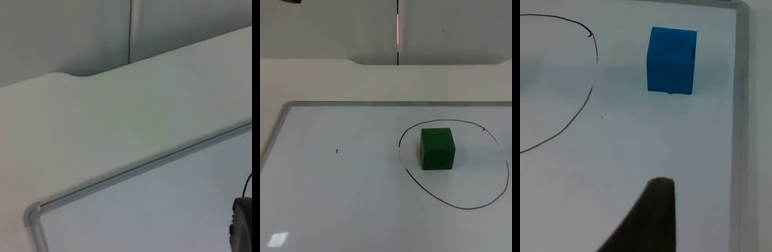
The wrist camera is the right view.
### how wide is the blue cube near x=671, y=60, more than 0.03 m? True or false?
True.

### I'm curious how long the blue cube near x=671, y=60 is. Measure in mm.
68 mm.

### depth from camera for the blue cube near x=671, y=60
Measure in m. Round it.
0.44 m.

